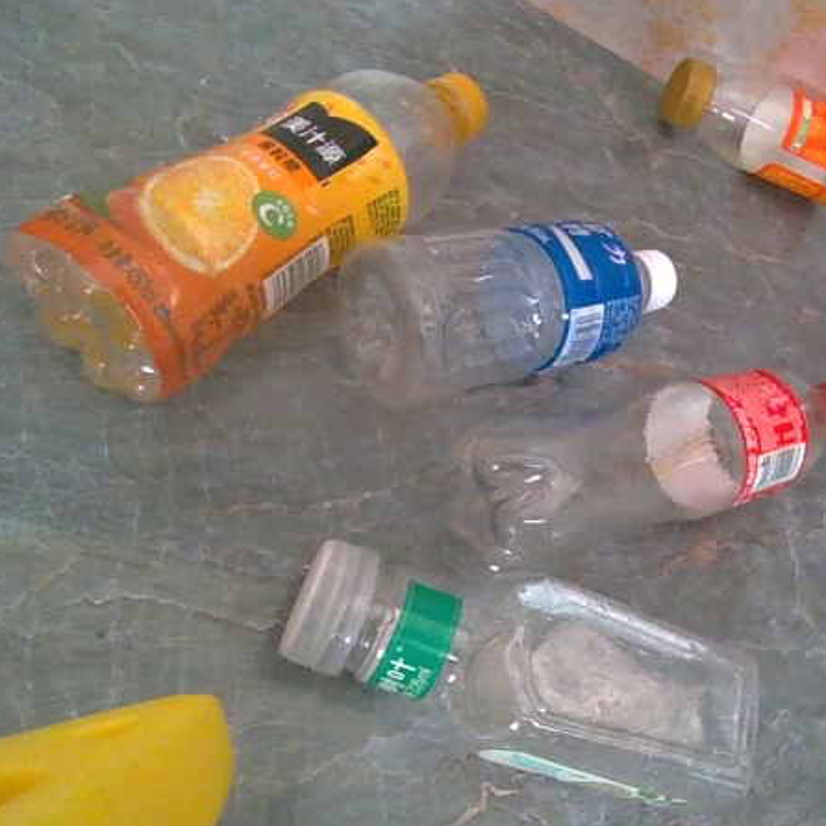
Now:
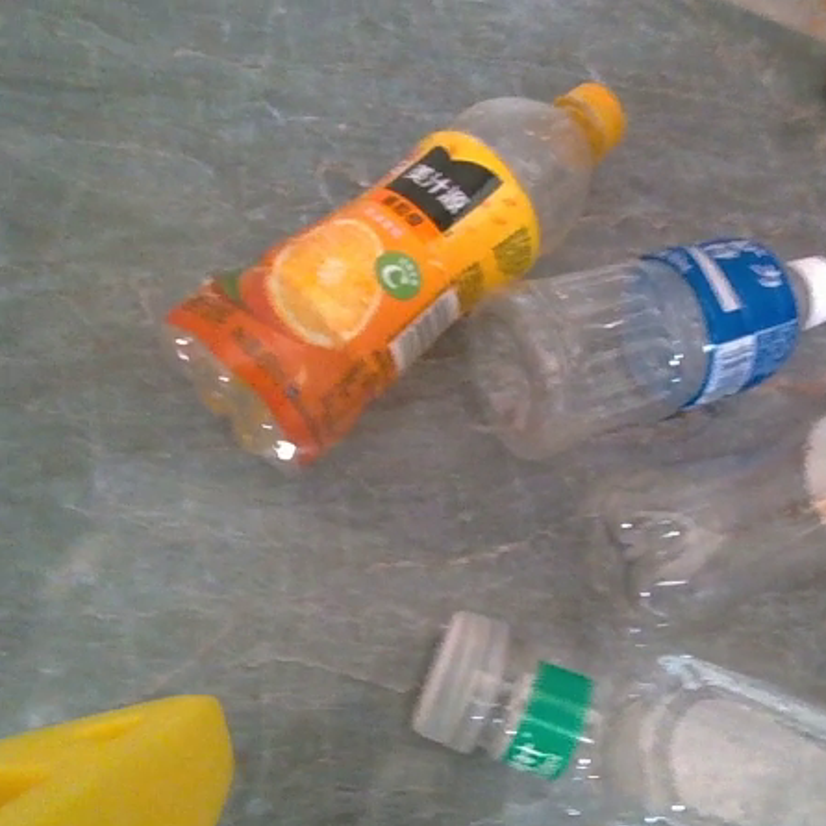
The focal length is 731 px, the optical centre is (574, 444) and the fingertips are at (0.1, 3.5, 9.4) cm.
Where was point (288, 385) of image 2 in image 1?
[159, 305]
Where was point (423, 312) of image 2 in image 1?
[297, 254]
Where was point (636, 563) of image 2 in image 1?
[500, 506]
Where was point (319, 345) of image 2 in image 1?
[193, 270]
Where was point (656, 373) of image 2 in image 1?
[519, 329]
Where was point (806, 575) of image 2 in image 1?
[645, 528]
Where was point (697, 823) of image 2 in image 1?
[558, 720]
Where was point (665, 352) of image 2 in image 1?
[528, 310]
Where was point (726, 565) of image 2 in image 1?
[580, 511]
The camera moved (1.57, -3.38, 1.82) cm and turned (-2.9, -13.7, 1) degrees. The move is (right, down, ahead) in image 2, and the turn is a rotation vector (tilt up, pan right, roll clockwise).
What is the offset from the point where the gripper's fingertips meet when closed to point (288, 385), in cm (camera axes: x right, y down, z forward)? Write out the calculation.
Match in image 1: (159, 305)
Lens distortion: small
With the camera's turn undone = (159, 305) rotated by (2.9, 13.7, -1) degrees = (361, 287)
Disparity in y = 287 − 385 = -98 px
Pixels from centre = 287 − 444 = -157 px
Depth = (focal length × move down − pixels from centre × move ahead) ÷ disparity = (731 × (-3.38) − (-157) × 1.82) ÷ (-98) = (-2470.78 − (-285.74)) ÷ (-98) = -2185.04 ÷ (-98) = 22.3 cm
Right of the camera = (x − centre x) × depth ÷ focal length = (288 − 574) × 22.3 ÷ 731 = -8.7 cm
Down from the camera = (y − centre y) × depth ÷ focal length = (385 − 444) × 22.3 ÷ 731 = -1.8 cm
From the fingertips = (right, down, depth) − fingertips = (-8.7, -1.8, 22.3) − (0.1, 3.5, 9.4) = (-8.8, -5.3, 12.9) cm
Between the fingers? no
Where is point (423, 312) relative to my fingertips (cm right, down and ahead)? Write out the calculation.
Match in image 1: (297, 254)
Lens distortion: small
With the camera's turn undone = (297, 254) rotated by (2.9, 13.7, -1) degrees = (478, 229)
Disparity in y = 229 − 312 = -83 px
Pixels from centre = 229 − 444 = -215 px
Depth = (focal length × move down − pixels from centre × move ahead) ÷ disparity = (731 × (-3.38) − (-215) × 1.82) ÷ (-83) = (-2470.78 − (-391.3)) ÷ (-83) = -2079.48 ÷ (-83) = 25.1 cm
Right of the camera = (x − centre x) × depth ÷ focal length = (423 − 574) × 25.1 ÷ 731 = -5.2 cm
Down from the camera = (y − centre y) × depth ÷ focal length = (312 − 444) × 25.1 ÷ 731 = -4.5 cm
From the fingertips = (right, down, depth) − fingertips = (-5.2, -4.5, 25.1) − (0.1, 3.5, 9.4) = (-5.3, -8.0, 15.7) cm
Between the fingers? no
